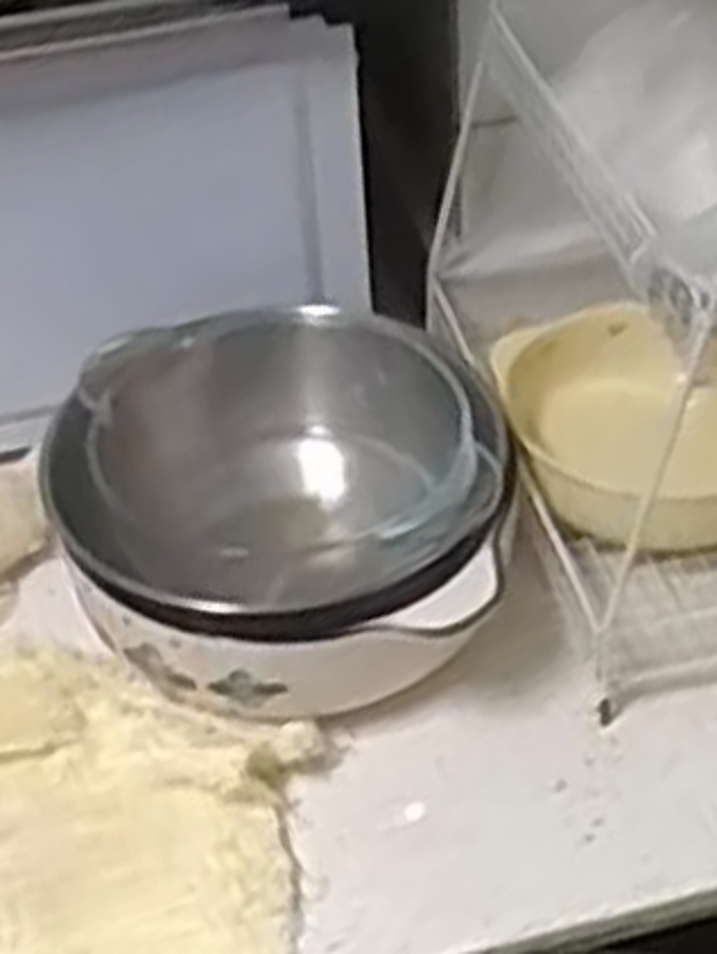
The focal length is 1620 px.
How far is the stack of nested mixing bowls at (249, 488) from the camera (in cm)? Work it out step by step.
Opposite edges: (38, 488), (517, 488)
Physical size ≈ 23.6 cm
Apparent size = 517 - 38 = 479 px
Depth = focal length * physical size / apparent size = 1620 * 23.6 / 479 = 79.8 cm
